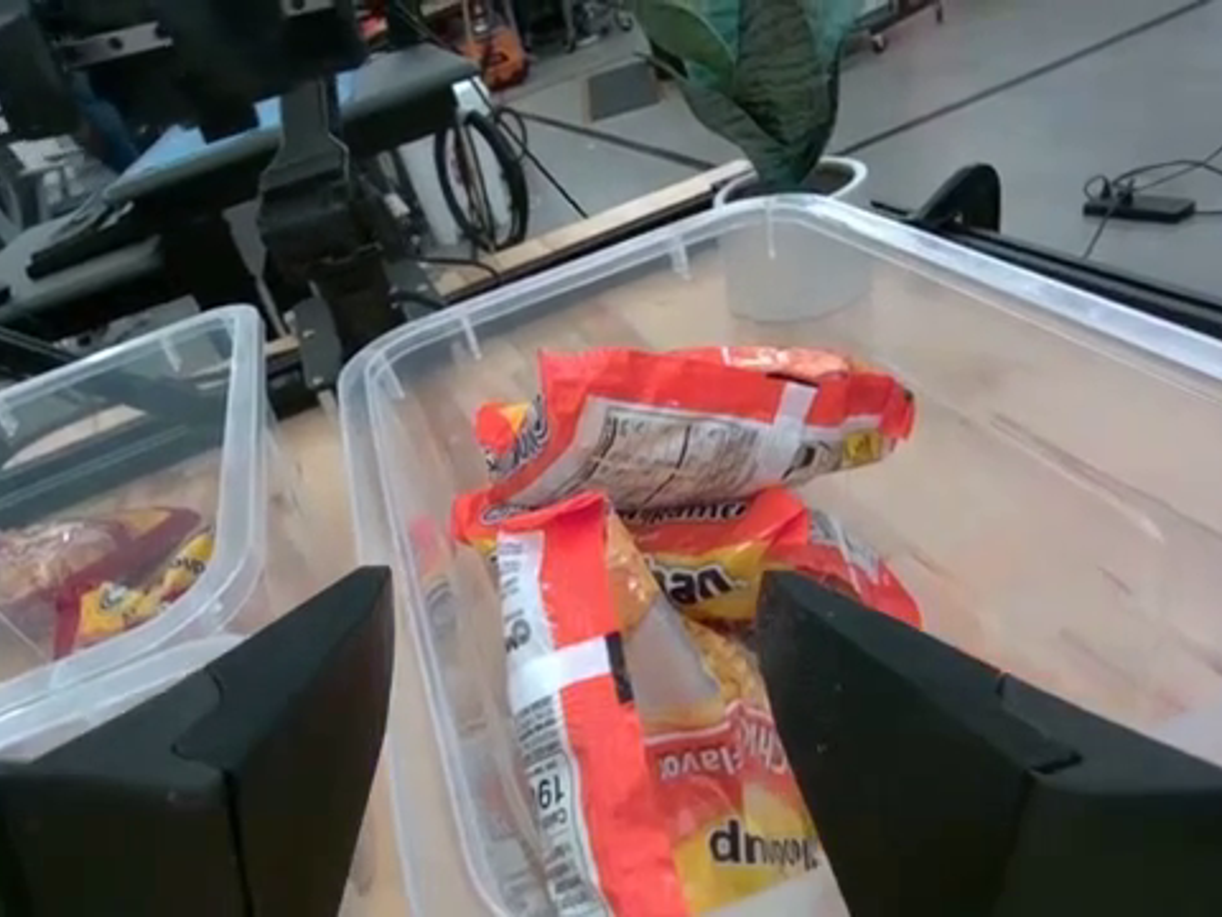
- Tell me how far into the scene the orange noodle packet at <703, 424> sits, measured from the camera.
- The camera is separated from the orange noodle packet at <703, 424> by 21.9 centimeters.
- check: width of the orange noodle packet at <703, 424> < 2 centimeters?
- no
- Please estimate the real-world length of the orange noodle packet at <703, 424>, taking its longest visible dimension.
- At its longest, the orange noodle packet at <703, 424> measures roughly 15.3 centimeters.
